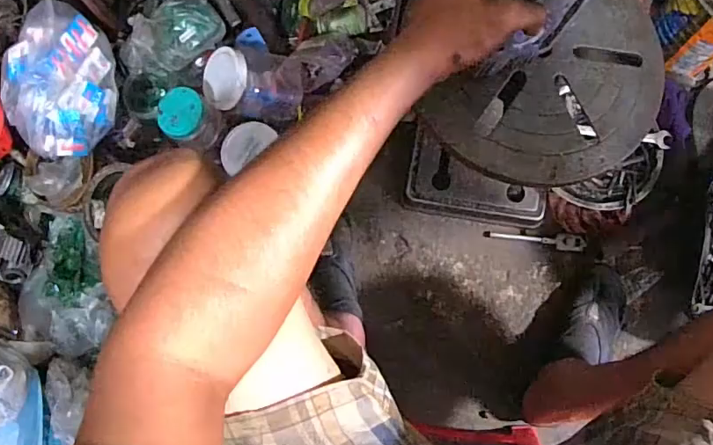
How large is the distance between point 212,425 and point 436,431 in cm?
62.1

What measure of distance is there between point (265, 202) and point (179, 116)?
442 mm

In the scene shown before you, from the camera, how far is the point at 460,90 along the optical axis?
49.0 centimetres

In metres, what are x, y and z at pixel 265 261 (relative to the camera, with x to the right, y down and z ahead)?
(-0.052, 0.023, 0.307)

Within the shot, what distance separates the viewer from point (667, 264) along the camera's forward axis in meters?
0.837

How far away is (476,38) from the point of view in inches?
14.34

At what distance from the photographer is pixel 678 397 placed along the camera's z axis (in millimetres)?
445

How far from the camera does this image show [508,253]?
86.3 centimetres

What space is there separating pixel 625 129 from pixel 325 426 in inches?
15.51

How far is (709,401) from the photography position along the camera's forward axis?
1.356ft

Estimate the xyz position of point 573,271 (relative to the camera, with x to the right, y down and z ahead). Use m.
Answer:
(0.359, 0.091, 0.860)

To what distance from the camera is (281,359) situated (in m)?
0.465

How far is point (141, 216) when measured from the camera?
13.47 inches

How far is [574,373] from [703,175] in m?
0.448

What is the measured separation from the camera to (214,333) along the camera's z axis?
0.942 feet

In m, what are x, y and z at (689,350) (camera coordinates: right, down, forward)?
(0.344, 0.154, 0.490)
